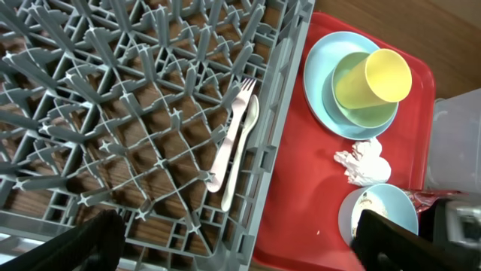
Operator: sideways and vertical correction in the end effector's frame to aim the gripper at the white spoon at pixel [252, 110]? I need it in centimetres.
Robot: right by 1.6 cm / down by 4.6 cm
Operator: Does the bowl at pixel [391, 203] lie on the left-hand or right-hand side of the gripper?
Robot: right
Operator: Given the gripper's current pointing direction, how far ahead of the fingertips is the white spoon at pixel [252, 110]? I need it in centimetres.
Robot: 25.1 cm
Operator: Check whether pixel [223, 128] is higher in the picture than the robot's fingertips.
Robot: yes
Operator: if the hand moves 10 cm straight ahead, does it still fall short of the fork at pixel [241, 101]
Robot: yes
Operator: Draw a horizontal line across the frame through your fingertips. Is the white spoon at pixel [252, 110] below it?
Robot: no
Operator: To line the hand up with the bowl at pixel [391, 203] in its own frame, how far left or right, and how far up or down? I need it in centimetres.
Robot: right by 23.6 cm / down by 18.9 cm
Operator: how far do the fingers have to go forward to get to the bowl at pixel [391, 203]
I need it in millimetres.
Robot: 223 mm
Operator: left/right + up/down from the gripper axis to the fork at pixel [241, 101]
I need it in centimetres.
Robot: right by 0.1 cm / down by 3.3 cm
